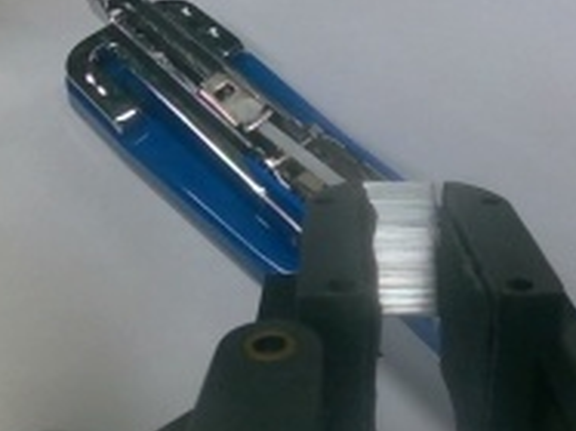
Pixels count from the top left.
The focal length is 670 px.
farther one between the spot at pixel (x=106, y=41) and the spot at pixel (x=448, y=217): The spot at pixel (x=106, y=41)
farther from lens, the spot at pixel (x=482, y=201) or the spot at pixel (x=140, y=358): The spot at pixel (x=140, y=358)
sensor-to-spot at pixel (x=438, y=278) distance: 9 cm
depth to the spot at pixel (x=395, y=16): 25 cm
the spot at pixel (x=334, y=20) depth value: 26 cm
